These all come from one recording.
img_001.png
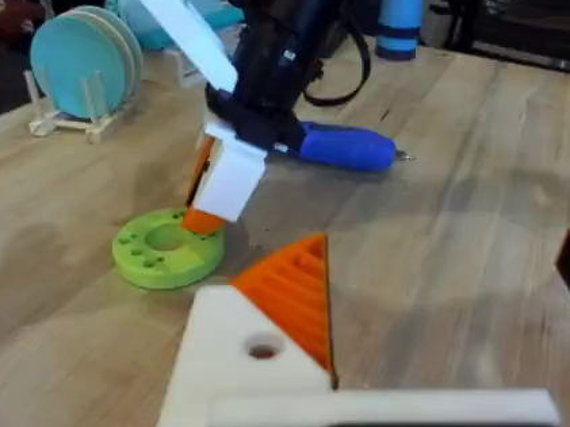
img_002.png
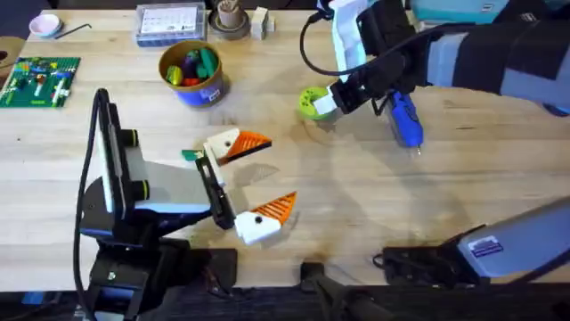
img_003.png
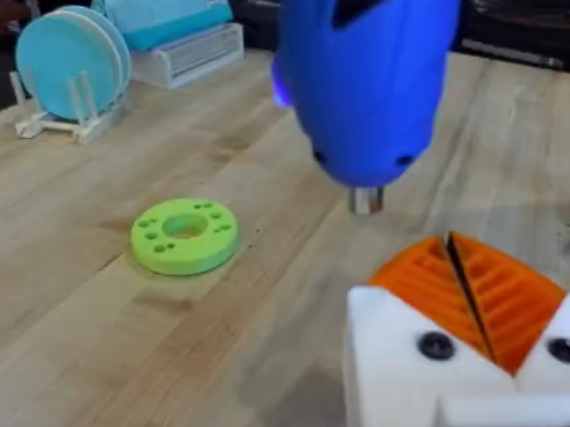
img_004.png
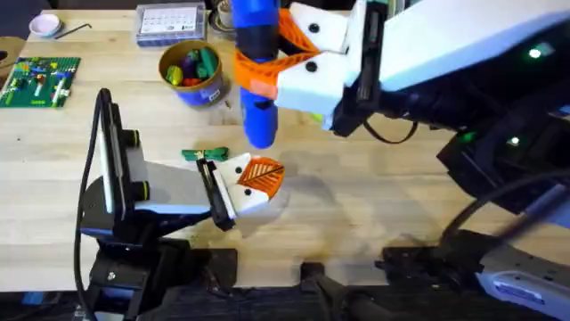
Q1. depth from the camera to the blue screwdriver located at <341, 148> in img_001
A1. 53.1 centimeters.

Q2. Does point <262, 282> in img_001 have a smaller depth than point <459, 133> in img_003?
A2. Yes.

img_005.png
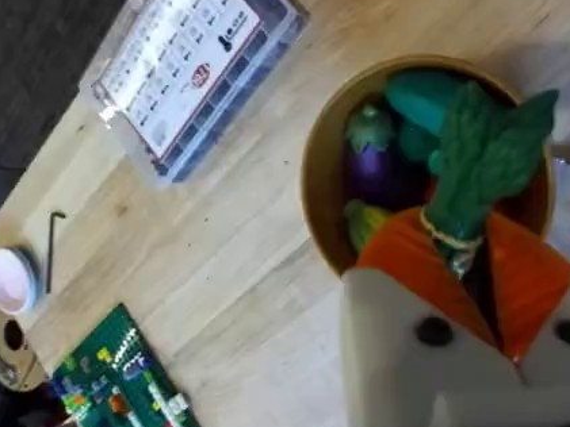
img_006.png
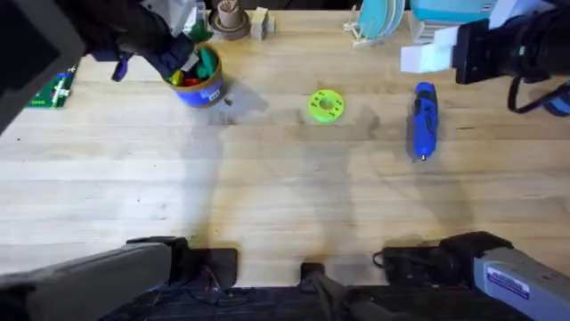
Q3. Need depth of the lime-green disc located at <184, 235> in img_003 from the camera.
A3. 44.9 centimeters.

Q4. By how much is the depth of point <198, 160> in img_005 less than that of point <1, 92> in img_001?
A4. 224.3 centimeters.

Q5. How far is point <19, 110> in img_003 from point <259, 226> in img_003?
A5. 39.3 centimeters.

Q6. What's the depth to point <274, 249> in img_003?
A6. 44.1 centimeters.

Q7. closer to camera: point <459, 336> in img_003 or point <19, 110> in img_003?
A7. Point <459, 336> in img_003.

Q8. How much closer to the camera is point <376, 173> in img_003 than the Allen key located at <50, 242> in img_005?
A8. 45.5 centimeters.

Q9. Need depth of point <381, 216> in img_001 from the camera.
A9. 48.4 centimeters.

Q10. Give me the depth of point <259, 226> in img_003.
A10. 46.8 centimeters.

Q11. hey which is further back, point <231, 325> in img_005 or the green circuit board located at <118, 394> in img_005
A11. The green circuit board located at <118, 394> in img_005.

